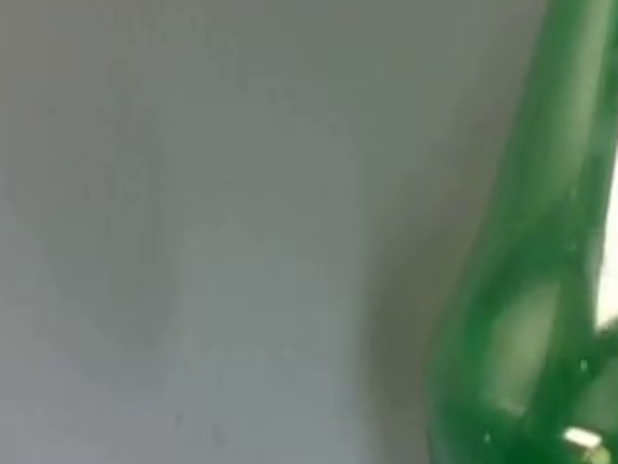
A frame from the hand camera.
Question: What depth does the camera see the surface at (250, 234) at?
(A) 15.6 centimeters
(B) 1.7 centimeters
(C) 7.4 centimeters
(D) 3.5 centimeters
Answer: A

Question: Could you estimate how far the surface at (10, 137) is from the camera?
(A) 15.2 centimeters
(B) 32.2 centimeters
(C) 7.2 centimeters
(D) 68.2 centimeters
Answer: A

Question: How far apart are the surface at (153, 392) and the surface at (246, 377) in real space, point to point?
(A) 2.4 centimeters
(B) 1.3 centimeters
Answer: B

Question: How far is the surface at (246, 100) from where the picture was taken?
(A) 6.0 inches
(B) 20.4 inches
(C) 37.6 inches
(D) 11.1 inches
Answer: A

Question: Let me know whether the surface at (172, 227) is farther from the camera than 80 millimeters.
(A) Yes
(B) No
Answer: A

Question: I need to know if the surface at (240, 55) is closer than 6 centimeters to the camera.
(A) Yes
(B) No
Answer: B

